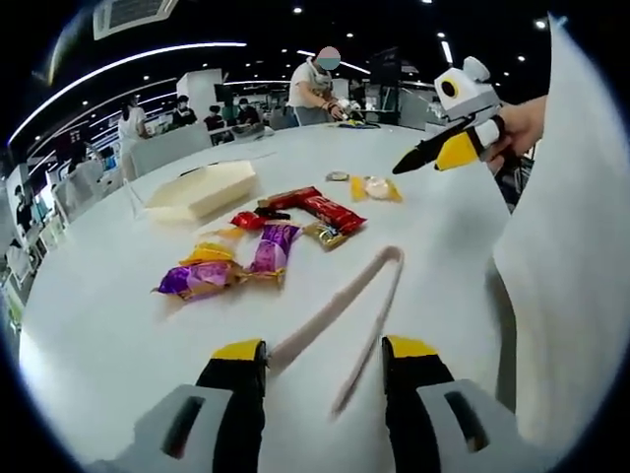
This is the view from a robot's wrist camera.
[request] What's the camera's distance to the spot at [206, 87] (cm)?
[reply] 351.0 cm, roughly.
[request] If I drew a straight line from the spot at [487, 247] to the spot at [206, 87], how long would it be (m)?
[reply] Around 5.944 m.
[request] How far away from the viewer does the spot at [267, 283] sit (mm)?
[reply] Looks like 167 mm.
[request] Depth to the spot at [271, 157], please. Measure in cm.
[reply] 53.8 cm or so.
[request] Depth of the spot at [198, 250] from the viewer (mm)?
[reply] About 167 mm from the camera.
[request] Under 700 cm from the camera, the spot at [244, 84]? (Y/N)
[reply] Y
